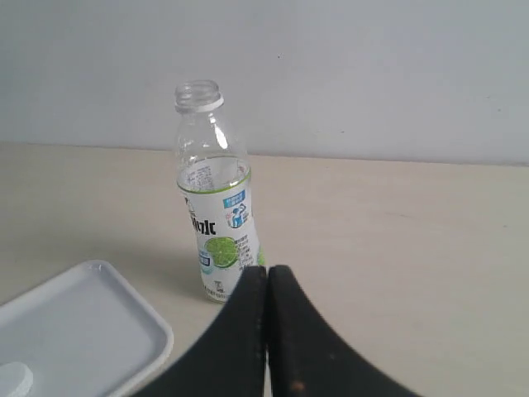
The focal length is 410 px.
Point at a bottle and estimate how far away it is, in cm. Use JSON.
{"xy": [217, 208], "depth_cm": 37.7}
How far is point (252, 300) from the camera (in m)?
0.090
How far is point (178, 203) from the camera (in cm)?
62.1
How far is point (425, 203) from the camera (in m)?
0.552
